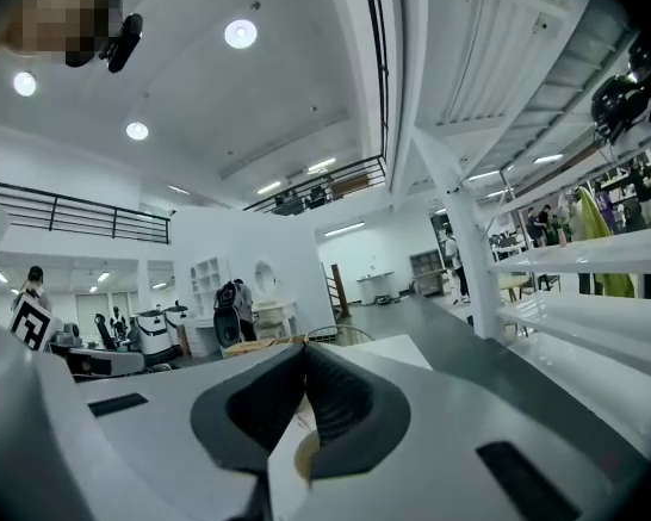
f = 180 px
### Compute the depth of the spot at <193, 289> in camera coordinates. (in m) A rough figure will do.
Approximately 3.39 meters.

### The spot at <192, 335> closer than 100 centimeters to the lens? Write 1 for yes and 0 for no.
0

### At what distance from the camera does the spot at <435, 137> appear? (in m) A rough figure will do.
Looks like 1.65 meters.

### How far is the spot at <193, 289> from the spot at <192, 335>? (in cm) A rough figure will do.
105 centimeters or so.

